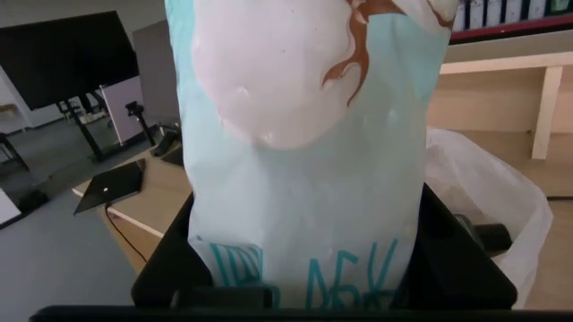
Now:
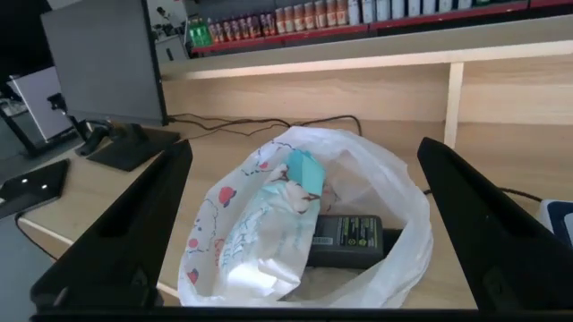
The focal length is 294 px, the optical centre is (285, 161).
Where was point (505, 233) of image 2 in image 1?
on the gripper
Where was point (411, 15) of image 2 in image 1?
[473, 27]
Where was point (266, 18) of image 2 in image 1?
hidden
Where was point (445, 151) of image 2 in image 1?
on the gripper
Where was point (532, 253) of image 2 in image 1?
on the gripper
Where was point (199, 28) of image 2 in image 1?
hidden
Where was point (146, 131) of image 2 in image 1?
hidden
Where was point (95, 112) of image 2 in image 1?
[172, 116]
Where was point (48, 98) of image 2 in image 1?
[126, 106]
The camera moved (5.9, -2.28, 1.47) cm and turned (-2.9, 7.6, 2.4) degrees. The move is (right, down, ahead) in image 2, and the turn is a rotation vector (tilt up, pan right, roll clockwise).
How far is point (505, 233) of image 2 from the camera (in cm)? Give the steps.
Same point in image 1: it moves with the camera, so can't triangulate
Depth by eye: about 7.8 cm
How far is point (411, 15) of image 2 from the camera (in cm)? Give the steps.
Same point in image 1: (473, 27)
Lens distortion: small
With the camera's turn undone = (473, 27) rotated by (2.9, -7.6, -2.4) degrees = (420, 12)
Parallax in x = 420 - 411 = 9 px, too small to triangulate
Depth by eye: about 171.6 cm
